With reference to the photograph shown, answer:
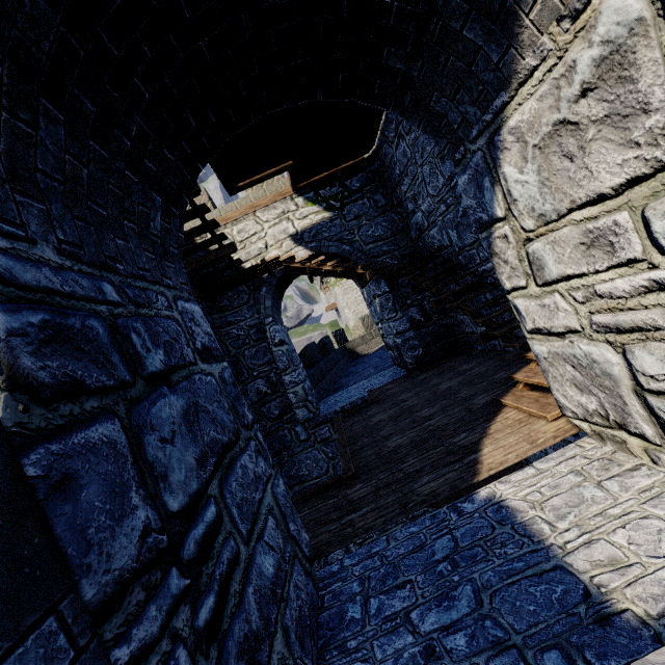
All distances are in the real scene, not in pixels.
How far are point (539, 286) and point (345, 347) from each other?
53.1ft

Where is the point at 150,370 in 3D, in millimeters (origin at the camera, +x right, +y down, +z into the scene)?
(-985, 205, 1796)

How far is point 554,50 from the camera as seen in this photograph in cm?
187

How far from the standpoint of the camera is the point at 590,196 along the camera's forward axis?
205cm

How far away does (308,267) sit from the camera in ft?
26.0

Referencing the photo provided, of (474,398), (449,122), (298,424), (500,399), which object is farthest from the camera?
(298,424)

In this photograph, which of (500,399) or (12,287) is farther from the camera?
(500,399)

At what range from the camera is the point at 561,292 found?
2.62 metres

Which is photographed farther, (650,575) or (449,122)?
(449,122)

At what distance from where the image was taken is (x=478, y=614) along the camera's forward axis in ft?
6.65

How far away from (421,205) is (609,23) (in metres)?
6.50

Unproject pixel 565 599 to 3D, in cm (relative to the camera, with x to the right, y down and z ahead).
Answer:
(133, 152, 189)

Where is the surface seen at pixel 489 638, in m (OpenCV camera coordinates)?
(0.89, 1.72, 1.87)

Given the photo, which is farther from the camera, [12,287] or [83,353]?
[83,353]

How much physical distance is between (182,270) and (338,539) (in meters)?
3.03

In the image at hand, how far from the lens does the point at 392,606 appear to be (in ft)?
7.73

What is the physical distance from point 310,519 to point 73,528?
3.44 m

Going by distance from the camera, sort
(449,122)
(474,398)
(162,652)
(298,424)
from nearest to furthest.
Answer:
(162,652)
(449,122)
(474,398)
(298,424)

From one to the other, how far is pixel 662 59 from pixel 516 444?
3.24 m

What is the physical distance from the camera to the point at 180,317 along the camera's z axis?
2551 millimetres

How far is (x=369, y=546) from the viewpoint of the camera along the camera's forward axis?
10.1 feet

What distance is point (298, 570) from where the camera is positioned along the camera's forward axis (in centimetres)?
256

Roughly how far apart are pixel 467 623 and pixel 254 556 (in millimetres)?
1347
